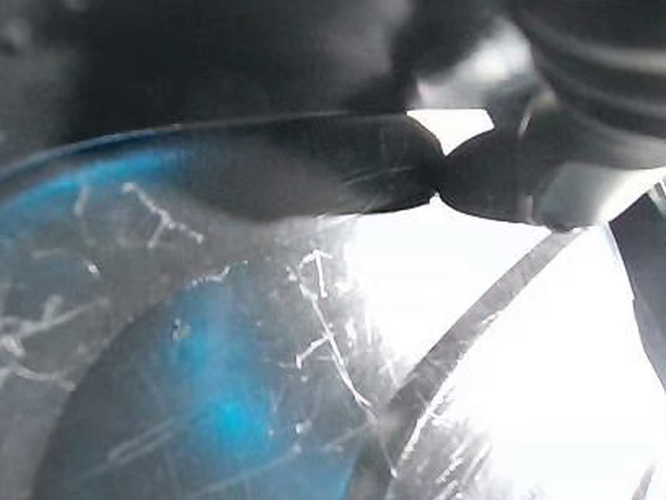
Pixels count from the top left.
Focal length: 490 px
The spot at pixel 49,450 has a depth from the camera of 7.2 centimetres.
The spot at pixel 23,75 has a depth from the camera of 6.0 centimetres.
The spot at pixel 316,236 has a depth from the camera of 9.0 centimetres.
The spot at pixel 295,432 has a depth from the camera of 9.5 centimetres.
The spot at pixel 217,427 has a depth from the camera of 8.8 centimetres.
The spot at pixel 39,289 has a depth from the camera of 7.4 centimetres.
